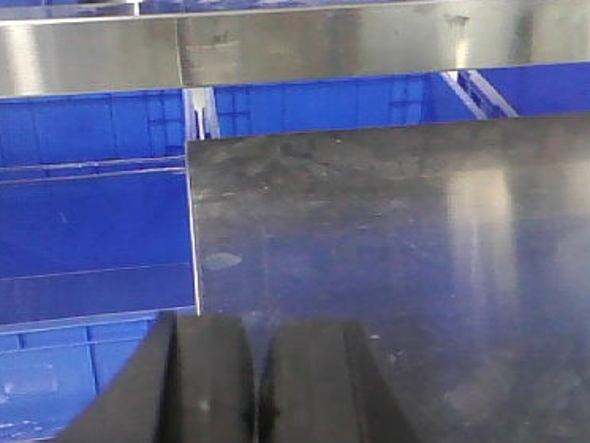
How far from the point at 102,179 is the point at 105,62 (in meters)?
0.52

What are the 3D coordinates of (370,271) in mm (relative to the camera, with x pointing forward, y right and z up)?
(469, 45, -30)

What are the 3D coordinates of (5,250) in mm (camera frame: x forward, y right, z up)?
(1090, -413, -42)

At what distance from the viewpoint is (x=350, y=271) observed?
0.47 meters

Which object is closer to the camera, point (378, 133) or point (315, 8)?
point (315, 8)

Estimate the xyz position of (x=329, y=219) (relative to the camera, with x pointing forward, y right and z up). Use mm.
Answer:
(516, 23, 1)

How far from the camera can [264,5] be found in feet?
1.90

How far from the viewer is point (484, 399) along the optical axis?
385 mm

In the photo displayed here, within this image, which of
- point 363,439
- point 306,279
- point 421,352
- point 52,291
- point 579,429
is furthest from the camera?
point 52,291

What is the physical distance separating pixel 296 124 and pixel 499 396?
1045mm

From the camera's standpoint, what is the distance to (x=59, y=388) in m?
0.84

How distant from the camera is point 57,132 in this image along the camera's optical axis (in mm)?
1375

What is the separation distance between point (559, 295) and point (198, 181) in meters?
0.25

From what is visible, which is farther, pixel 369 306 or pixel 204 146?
pixel 204 146

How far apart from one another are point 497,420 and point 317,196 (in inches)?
8.36

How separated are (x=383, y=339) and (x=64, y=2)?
0.37m

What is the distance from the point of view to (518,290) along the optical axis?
18.01 inches

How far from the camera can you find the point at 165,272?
3.691ft

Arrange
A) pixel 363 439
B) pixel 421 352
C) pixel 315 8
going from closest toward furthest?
1. pixel 363 439
2. pixel 421 352
3. pixel 315 8

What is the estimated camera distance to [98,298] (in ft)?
3.54

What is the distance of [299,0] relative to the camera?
597mm

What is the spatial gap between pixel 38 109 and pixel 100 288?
16.87 inches

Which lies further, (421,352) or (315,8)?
(315,8)
